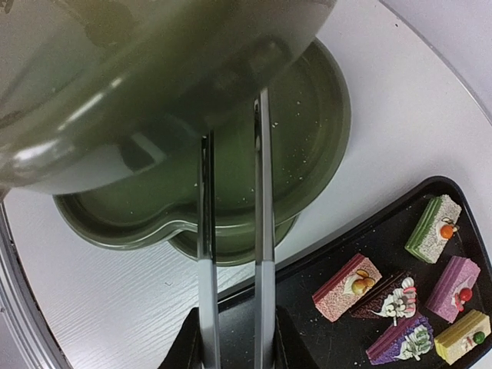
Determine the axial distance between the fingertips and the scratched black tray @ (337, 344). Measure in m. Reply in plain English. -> Looking down the gripper's axis, the fingertips are behind the scratched black tray @ (337, 344) by 0.076 metres.
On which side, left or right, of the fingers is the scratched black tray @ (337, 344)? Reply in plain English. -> With the gripper as reference, the scratched black tray @ (337, 344) sits to the right.
